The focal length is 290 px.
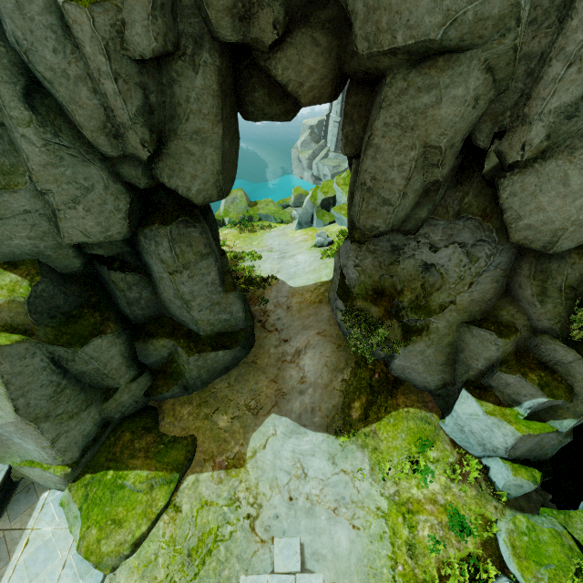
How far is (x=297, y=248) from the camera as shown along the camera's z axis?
64.4 feet

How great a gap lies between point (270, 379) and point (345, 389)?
3.38 metres

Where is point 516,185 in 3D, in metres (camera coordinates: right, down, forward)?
(5.08, -2.39, 6.57)

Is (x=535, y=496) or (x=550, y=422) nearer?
(x=550, y=422)

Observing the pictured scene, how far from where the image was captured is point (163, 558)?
28.8 feet

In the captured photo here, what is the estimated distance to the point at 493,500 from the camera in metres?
9.15

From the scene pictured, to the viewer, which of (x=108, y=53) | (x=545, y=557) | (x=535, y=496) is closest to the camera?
(x=108, y=53)

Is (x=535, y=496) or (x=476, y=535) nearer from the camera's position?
(x=476, y=535)

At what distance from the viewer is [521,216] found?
683 centimetres

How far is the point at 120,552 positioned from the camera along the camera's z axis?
8727 mm

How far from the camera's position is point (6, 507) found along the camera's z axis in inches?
396

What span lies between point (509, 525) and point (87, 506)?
13032 mm

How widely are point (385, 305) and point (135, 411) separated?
10850 millimetres

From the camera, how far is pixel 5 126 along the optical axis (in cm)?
630

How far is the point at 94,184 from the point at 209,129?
10.9 feet

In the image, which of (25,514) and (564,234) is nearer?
(564,234)

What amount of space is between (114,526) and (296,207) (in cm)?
2730

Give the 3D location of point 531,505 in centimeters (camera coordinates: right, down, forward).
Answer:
(767, 683, 932)

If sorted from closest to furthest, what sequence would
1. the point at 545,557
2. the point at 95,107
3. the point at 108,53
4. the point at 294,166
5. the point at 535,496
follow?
the point at 108,53 < the point at 95,107 < the point at 545,557 < the point at 535,496 < the point at 294,166

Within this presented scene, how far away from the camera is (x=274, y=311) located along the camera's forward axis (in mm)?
14703

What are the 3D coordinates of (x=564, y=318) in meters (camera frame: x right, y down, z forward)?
(7.27, 0.72, 7.77)

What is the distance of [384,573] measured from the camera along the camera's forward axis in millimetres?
8531

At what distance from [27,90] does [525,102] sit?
32.6 ft
